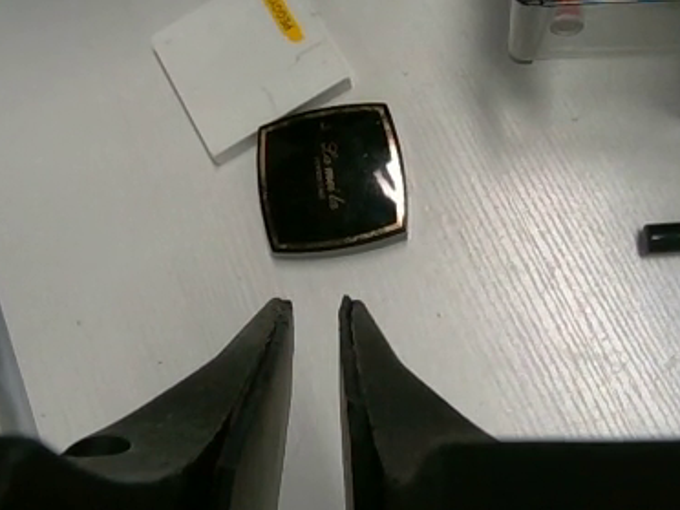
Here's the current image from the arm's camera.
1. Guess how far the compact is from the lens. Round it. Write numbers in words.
thirty-two centimetres
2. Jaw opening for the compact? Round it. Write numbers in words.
seven centimetres
